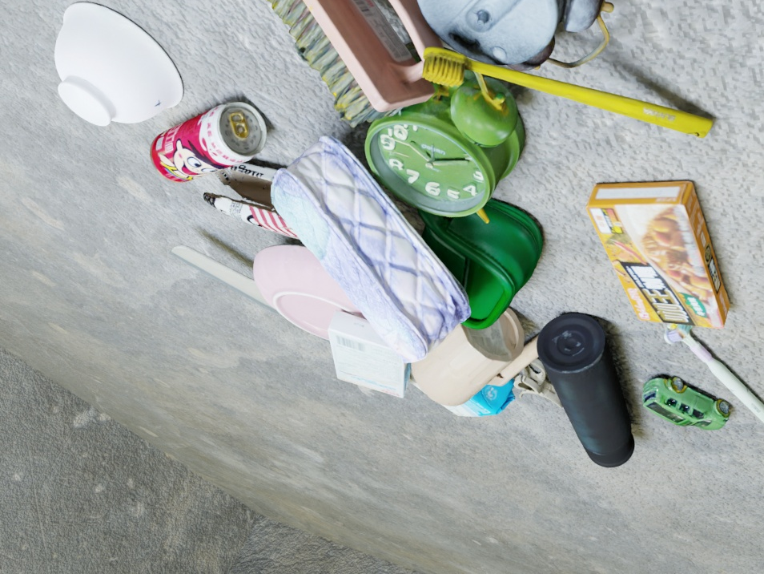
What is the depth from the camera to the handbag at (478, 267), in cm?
66.5
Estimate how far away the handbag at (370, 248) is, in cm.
61.9
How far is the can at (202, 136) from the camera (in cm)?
69.0
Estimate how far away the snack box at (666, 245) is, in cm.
58.1
